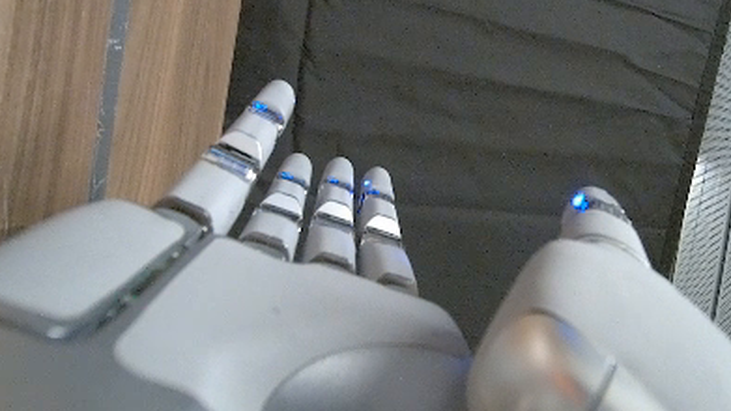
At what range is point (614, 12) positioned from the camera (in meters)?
0.668

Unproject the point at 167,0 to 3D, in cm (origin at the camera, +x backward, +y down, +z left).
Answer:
(-29.1, -13.2, 13.5)

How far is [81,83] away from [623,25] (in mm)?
796

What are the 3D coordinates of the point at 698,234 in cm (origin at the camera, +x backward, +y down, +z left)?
(-144.7, 10.1, -125.5)

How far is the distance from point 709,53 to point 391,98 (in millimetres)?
634

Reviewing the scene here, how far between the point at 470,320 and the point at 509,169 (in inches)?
10.02

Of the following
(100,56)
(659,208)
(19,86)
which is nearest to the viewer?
(19,86)

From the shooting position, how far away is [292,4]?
1.872 ft

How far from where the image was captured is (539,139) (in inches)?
27.29

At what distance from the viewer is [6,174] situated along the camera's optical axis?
18.1cm

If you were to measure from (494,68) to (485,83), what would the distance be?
28 mm

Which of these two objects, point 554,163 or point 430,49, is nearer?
point 430,49

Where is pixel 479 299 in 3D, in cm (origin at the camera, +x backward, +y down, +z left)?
(-72.8, 15.1, -20.5)

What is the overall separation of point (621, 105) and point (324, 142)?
546mm

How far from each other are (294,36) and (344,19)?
77mm

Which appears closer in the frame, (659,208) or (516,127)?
(516,127)

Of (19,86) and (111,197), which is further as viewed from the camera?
(111,197)

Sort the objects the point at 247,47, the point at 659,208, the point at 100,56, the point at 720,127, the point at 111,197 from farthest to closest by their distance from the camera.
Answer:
the point at 720,127 > the point at 659,208 > the point at 247,47 > the point at 111,197 > the point at 100,56

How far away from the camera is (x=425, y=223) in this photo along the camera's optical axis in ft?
2.228

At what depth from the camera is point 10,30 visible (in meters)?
0.166

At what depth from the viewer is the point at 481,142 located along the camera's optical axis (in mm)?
674

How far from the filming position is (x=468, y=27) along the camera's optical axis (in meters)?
0.631

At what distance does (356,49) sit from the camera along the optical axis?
603mm
